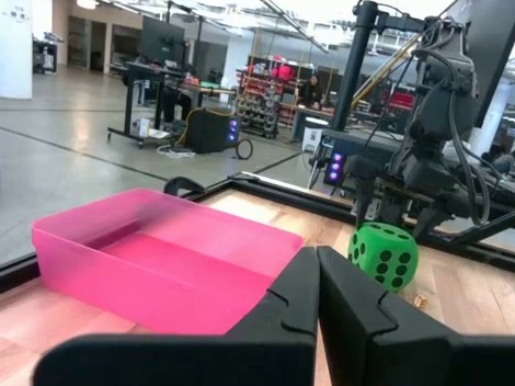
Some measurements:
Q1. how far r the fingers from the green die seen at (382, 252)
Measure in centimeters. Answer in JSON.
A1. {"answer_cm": 38.8}

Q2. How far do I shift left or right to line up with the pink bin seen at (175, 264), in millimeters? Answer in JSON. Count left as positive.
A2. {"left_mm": 153}

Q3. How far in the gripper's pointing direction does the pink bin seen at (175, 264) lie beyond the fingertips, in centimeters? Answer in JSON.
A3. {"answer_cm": 30.6}

